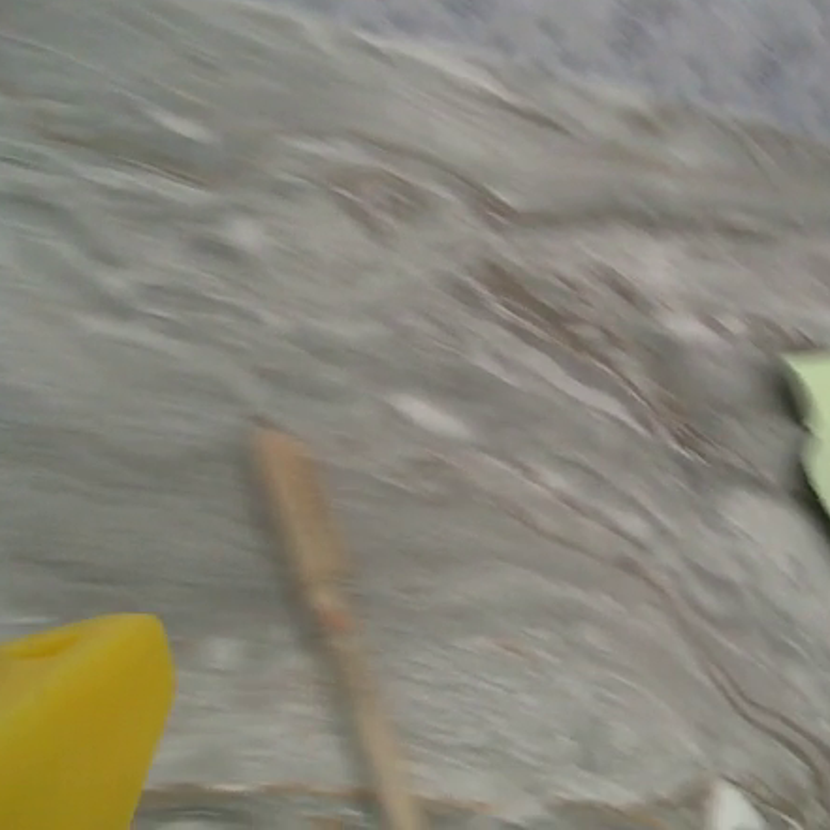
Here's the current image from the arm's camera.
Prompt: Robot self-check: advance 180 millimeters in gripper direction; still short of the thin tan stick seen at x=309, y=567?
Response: No.

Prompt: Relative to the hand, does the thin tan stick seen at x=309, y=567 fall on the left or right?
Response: The thin tan stick seen at x=309, y=567? left.

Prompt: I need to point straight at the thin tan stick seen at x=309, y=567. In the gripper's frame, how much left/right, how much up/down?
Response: Go 73 millimeters left and 91 millimeters down.

